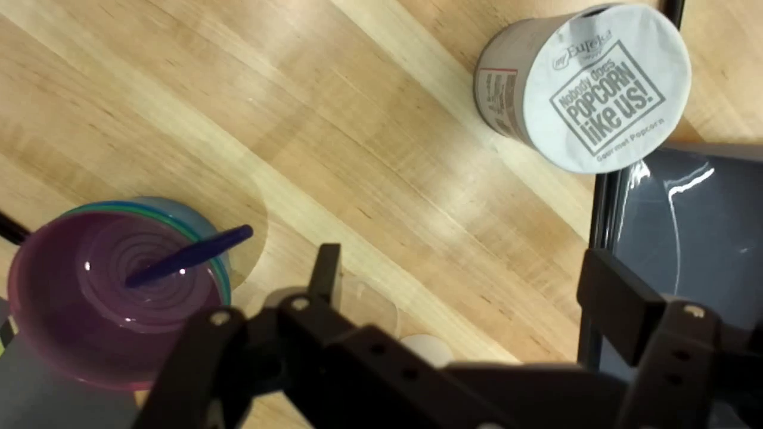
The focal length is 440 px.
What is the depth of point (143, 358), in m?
0.293
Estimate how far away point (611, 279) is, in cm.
13.9
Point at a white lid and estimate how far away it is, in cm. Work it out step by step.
Position in the image: (608, 87)
Edge pixels: (524, 116), (689, 64)
Apparent span = √((689 − 524)² + (116 − 64)²) = 173 px
Physical span ≈ 7.6 cm
Depth = focal length × physical span / apparent span = 440 × 7.6 / 173 = 19.3 cm
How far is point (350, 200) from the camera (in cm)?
30.9
